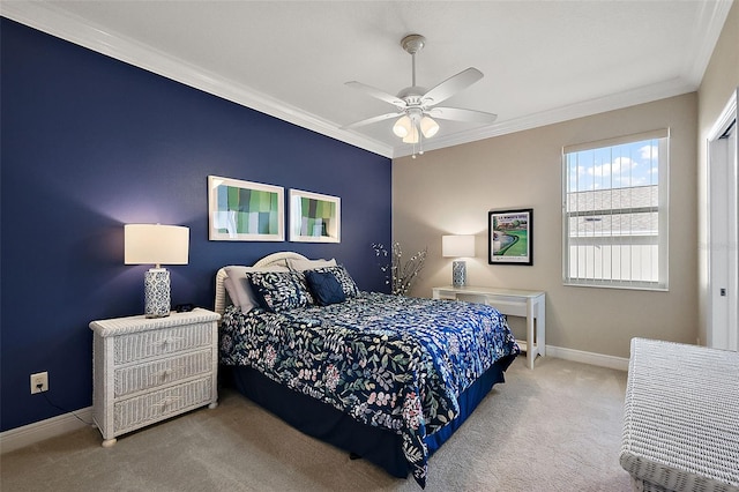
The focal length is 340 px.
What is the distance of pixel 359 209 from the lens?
4746 millimetres

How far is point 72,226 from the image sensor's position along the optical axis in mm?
2334

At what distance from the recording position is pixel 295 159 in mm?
3877

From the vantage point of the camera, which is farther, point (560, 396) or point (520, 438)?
point (560, 396)

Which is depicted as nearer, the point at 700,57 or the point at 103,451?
the point at 103,451

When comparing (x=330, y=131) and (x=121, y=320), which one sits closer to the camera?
(x=121, y=320)

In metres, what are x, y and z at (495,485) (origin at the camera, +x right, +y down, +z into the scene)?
(0.66, 1.26, 1.78)

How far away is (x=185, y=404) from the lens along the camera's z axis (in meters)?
2.50

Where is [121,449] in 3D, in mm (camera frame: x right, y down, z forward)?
(-1530, 1259, 2096)

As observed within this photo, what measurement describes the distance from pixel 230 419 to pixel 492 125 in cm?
413

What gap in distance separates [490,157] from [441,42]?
209 cm

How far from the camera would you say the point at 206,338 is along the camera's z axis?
2.62 m

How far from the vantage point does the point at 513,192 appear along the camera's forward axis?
13.6ft

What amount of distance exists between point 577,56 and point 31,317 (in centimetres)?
436

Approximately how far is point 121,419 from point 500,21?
3634 millimetres

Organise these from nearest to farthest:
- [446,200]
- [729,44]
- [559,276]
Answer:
[729,44], [559,276], [446,200]

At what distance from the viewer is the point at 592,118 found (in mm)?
3615

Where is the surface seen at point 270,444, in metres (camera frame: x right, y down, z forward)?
(-0.63, 1.26, 2.17)

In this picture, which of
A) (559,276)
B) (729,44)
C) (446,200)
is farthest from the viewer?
(446,200)

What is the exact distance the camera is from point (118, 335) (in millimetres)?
2180

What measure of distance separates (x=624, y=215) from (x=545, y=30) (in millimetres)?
2128

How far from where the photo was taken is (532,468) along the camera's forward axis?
6.29 ft

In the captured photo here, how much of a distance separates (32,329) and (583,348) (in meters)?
4.76
